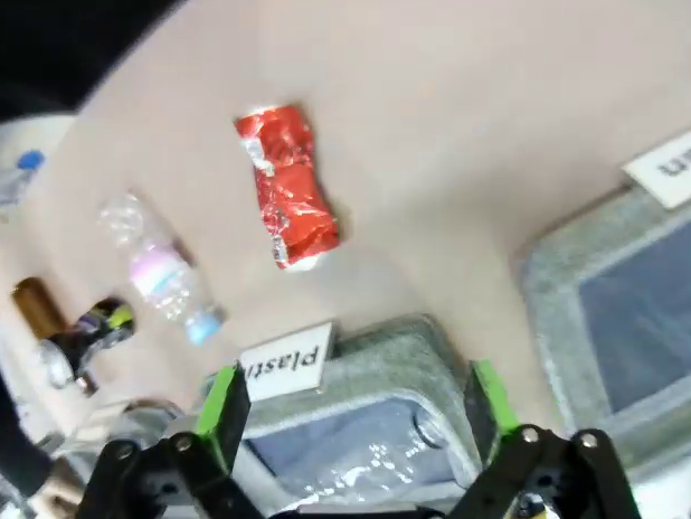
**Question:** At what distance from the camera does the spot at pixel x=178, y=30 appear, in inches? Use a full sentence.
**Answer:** Along the camera's viewing axis, the spot at pixel x=178, y=30 is 12.6 in out.

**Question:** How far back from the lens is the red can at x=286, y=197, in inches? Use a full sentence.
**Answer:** The depth of the red can at x=286, y=197 is 11.8 in.

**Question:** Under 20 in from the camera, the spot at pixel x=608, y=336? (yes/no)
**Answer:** yes

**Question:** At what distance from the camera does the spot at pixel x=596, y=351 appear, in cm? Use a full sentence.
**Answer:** From the viewpoint of this photo, the spot at pixel x=596, y=351 is 29.3 cm away.

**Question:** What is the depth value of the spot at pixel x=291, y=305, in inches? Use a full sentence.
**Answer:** Relative to the camera, the spot at pixel x=291, y=305 sits at a depth of 14.7 in.

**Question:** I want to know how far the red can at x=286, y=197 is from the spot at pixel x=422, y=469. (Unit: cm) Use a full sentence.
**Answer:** The 3D distance between the red can at x=286, y=197 and the spot at pixel x=422, y=469 comes to 30.5 cm.

